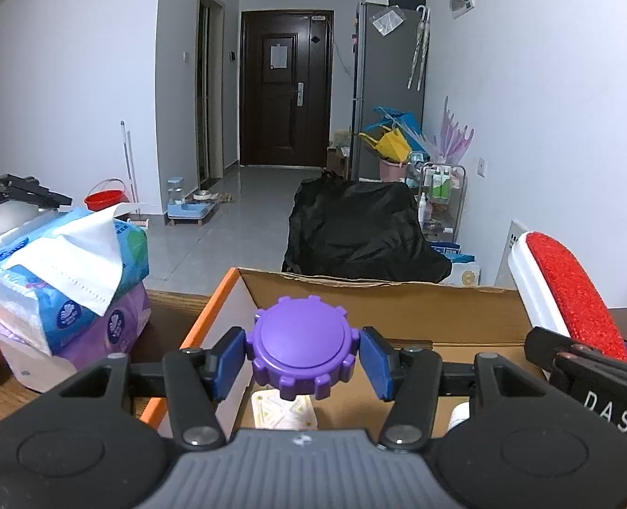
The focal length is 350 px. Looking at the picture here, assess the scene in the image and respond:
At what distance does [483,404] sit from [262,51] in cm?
458.1

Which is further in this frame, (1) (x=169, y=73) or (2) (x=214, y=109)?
(2) (x=214, y=109)

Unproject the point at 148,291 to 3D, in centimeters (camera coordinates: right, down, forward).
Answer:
(-19.9, 4.5, 38.3)

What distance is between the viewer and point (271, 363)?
13.7 centimetres

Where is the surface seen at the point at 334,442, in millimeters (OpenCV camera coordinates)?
(4, 35, 58)

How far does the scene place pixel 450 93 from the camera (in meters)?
1.902

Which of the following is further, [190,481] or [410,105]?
[410,105]

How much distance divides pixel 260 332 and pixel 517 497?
0.124 m

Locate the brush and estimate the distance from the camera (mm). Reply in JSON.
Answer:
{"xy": [569, 293], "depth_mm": 152}

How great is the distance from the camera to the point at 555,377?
107 mm

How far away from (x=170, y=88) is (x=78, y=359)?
2.713 metres

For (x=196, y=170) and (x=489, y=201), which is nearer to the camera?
(x=489, y=201)

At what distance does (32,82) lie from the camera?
75.90 inches

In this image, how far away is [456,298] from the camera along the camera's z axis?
29.7cm

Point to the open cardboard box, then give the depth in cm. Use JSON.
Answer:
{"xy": [375, 293], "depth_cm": 30.3}

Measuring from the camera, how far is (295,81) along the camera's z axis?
3.957 metres

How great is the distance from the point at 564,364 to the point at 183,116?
10.126ft

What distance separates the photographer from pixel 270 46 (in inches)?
147.97

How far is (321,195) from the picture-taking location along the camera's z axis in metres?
1.311
